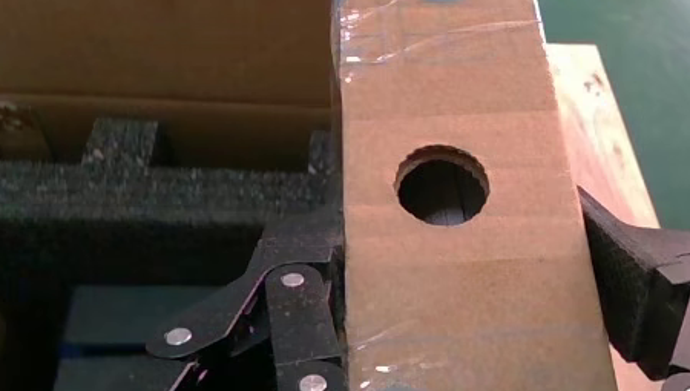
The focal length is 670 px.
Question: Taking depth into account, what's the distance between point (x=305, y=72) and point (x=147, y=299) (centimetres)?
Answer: 17.9 centimetres.

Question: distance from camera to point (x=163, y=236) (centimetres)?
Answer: 40.9 centimetres.

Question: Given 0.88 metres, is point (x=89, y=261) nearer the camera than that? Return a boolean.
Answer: True

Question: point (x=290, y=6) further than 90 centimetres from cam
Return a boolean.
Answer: False

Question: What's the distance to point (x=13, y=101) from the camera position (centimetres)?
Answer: 43.4 centimetres.

